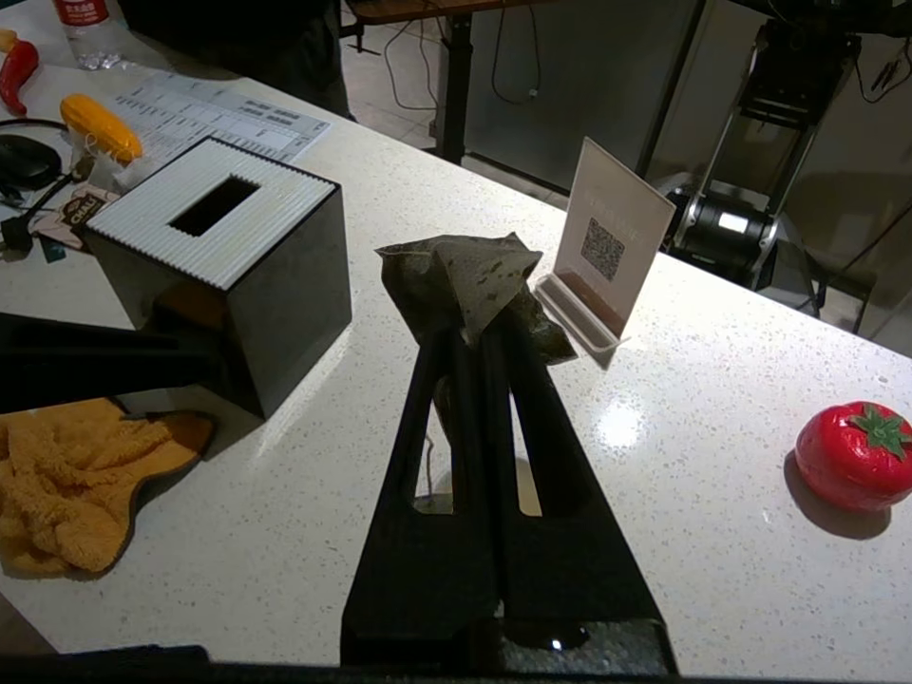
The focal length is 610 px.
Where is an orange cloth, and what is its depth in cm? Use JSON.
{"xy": [73, 457], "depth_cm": 44.7}
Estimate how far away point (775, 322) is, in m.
0.571
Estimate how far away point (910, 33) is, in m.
1.032
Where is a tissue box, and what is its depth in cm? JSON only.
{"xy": [217, 245], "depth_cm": 41.7}
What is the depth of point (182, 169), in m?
0.472
